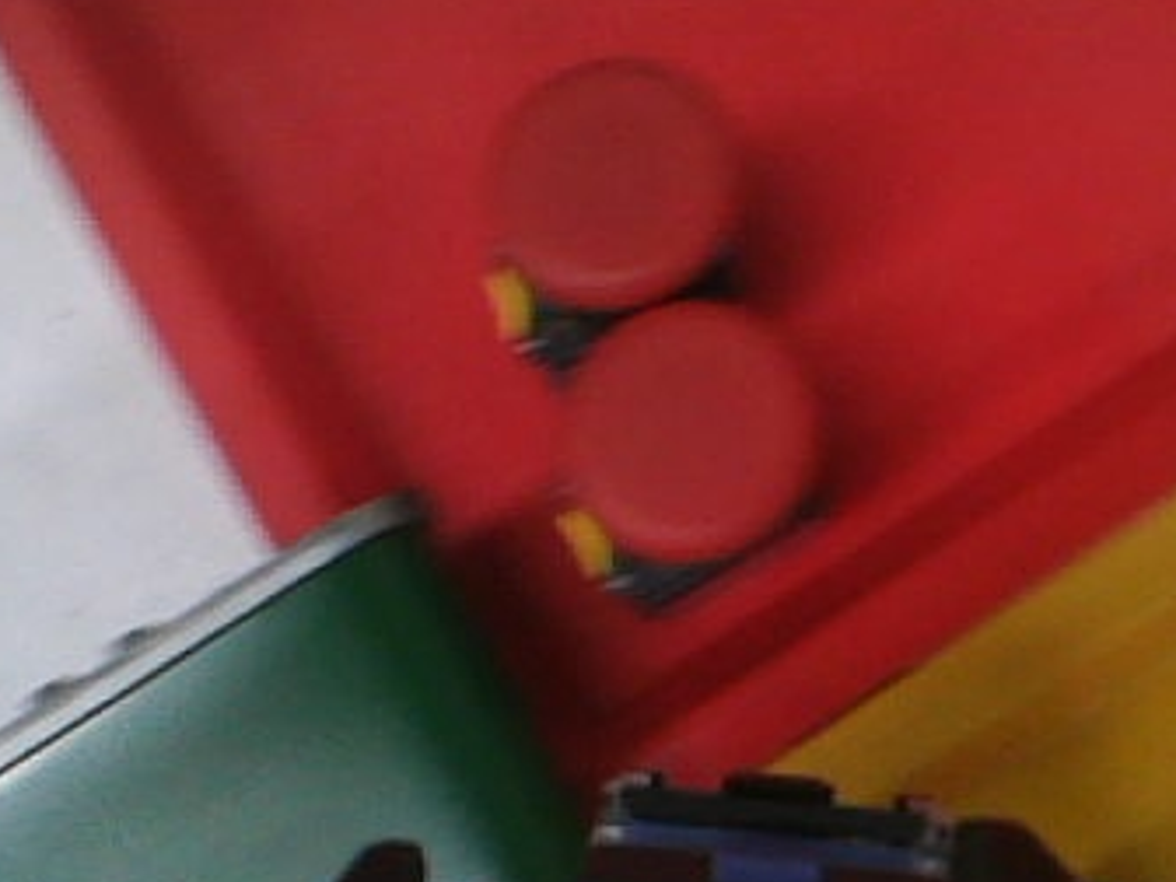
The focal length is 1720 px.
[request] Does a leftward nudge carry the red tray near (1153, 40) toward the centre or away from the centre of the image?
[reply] Toward the centre.
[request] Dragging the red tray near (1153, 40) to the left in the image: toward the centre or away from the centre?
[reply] Toward the centre.
